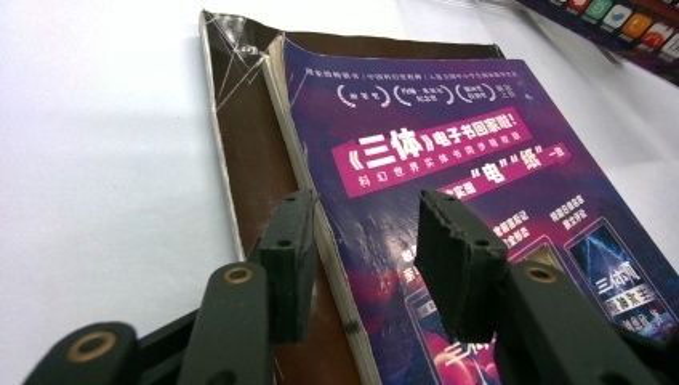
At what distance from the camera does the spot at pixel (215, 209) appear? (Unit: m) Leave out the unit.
0.136
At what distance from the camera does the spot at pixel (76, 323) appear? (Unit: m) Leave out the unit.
0.105
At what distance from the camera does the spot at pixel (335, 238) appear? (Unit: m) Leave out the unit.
0.131
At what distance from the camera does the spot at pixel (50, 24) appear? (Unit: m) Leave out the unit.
0.156
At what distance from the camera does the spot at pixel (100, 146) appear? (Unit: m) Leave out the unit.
0.134
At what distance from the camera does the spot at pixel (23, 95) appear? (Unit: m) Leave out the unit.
0.136
